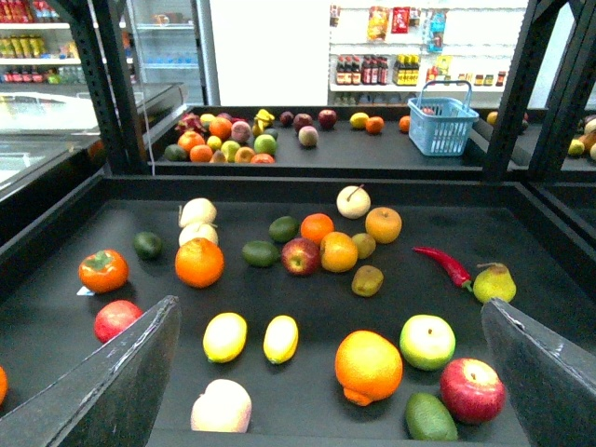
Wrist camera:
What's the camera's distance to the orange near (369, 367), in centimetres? That's 50.6 centimetres.
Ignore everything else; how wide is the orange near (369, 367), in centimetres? Probably around 9.6 centimetres.
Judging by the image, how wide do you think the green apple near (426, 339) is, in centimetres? 8.3 centimetres wide.
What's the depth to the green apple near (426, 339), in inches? Looks like 22.4 inches.
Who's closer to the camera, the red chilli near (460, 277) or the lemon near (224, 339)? The lemon sits closer.
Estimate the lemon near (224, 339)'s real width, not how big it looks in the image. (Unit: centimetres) The lemon near (224, 339): about 6.5 centimetres.
